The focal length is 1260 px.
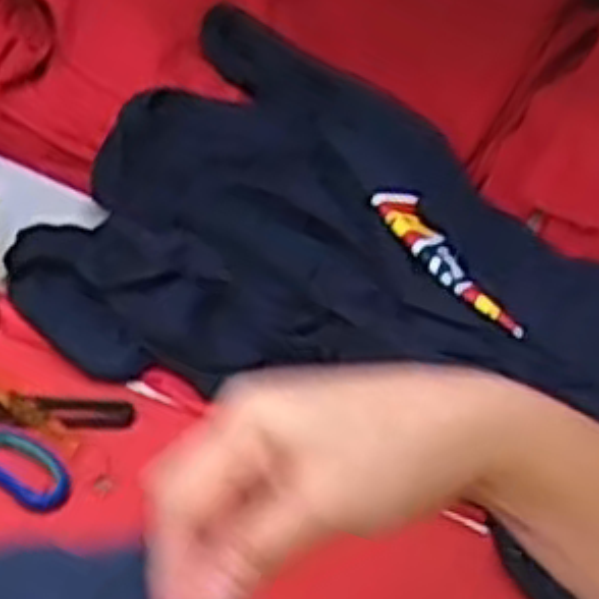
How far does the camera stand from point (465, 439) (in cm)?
39.9

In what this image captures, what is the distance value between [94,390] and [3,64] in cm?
26.9

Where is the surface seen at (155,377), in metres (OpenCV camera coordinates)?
(-0.084, 0.047, 0.750)

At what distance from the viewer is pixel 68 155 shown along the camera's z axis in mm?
900

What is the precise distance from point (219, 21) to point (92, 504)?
1.343ft

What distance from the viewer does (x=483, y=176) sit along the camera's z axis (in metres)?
0.941

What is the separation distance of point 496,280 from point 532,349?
0.058m

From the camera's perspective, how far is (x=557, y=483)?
40.6 cm

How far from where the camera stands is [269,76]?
925 mm

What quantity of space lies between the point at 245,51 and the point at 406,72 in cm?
21.1

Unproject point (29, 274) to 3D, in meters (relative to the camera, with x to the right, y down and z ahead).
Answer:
(-0.164, -0.014, 0.788)

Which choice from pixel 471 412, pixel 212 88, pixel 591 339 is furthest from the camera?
pixel 212 88

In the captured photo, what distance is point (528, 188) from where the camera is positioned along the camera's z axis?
2.986 ft

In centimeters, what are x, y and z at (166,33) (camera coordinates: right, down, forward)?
(-9.0, -18.0, 89.8)

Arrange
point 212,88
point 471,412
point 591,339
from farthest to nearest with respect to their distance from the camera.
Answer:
point 212,88 > point 591,339 > point 471,412

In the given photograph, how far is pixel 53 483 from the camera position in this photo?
67.6cm

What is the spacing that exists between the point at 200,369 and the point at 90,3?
30.3 centimetres

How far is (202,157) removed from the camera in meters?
0.822

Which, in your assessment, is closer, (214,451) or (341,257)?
(214,451)

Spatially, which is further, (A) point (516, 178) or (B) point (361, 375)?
(A) point (516, 178)

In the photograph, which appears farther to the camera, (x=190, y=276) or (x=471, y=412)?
(x=190, y=276)

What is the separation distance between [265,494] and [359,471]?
3.5 centimetres

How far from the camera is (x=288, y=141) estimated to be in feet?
2.676
